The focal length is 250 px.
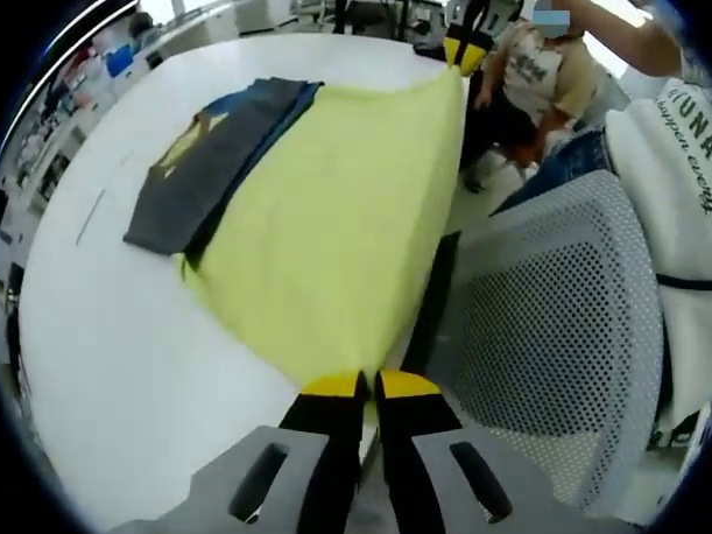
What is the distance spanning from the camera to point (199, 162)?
0.24 meters

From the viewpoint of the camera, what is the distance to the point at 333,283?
6.83 inches

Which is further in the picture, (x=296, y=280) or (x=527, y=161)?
(x=527, y=161)

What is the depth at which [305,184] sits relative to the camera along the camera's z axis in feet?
0.77

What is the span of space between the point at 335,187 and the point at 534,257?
0.583ft

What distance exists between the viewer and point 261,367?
185 millimetres

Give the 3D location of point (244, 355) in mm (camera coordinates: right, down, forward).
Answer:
(-97, 75, 188)

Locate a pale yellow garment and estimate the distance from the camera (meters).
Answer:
(335, 211), 0.209 meters

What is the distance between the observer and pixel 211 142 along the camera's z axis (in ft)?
0.83

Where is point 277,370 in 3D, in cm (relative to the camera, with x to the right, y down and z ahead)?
(-6.5, 8.5, 18.5)

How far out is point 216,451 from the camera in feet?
0.51

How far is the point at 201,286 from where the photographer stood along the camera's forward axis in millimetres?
205

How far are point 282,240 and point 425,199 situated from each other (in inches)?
4.94

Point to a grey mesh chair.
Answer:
(544,342)

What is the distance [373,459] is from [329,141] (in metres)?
0.32

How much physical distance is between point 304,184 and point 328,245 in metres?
0.08

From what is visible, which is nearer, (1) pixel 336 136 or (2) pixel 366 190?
(2) pixel 366 190

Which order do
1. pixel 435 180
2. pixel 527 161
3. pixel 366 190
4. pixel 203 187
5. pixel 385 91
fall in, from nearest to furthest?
pixel 435 180 → pixel 366 190 → pixel 203 187 → pixel 385 91 → pixel 527 161

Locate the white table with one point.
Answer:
[113,329]

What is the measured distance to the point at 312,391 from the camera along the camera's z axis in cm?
8.7
